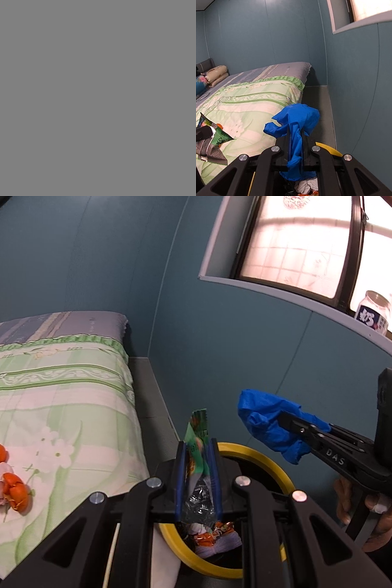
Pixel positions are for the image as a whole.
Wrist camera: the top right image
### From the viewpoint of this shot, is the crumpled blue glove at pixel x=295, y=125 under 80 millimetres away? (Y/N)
N

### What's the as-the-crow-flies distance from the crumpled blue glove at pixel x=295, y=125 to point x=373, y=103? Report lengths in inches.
9.9 inches

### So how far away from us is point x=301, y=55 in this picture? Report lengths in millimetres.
1587 millimetres

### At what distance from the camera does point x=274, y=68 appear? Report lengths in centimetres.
146.9 centimetres

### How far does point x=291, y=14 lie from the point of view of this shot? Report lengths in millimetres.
1247 millimetres

